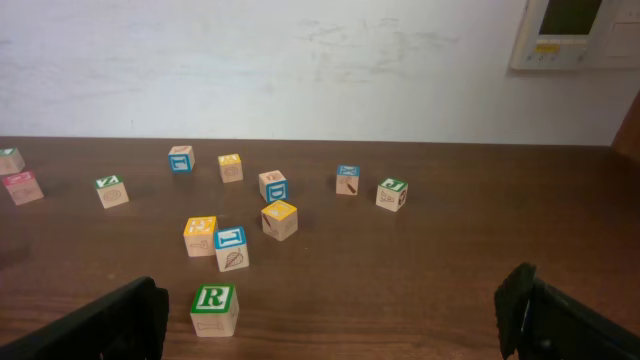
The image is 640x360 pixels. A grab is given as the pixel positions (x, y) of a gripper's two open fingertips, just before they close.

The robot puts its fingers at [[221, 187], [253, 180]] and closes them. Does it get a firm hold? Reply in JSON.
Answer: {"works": false, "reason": "misses"}

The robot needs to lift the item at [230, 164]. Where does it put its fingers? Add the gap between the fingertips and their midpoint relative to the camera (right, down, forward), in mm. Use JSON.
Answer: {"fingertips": [[210, 178], [250, 170]], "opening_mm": 62, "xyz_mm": [-131, -8, 493]}

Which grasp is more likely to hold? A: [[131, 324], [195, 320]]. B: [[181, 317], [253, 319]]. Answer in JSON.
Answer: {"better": "B", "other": "finger_hits_object"}

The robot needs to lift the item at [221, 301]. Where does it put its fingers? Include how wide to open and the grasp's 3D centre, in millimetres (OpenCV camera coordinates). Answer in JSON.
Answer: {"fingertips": [[186, 317], [248, 318]], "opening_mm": 53, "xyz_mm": [-85, 118, 275]}

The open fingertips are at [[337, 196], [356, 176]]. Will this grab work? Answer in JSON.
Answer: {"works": true}

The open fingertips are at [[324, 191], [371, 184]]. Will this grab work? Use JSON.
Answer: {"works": true}

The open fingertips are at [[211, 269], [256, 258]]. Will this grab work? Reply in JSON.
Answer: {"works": true}

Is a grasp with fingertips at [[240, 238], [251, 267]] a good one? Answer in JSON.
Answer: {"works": true}

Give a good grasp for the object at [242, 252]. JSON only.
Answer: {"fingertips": [[212, 275], [253, 240]]}

